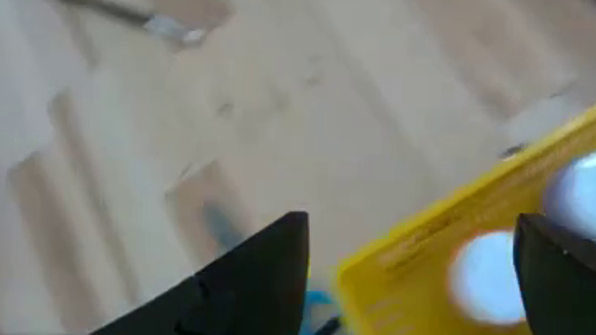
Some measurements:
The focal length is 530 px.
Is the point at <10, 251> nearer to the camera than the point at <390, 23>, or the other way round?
The point at <390, 23>
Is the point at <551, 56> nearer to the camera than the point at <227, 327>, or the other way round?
The point at <227, 327>
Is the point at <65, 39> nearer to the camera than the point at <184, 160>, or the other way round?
The point at <184, 160>
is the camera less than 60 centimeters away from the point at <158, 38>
Yes
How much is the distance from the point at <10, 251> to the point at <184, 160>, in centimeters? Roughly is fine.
12 centimeters
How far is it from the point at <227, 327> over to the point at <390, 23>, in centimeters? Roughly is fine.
26 centimeters
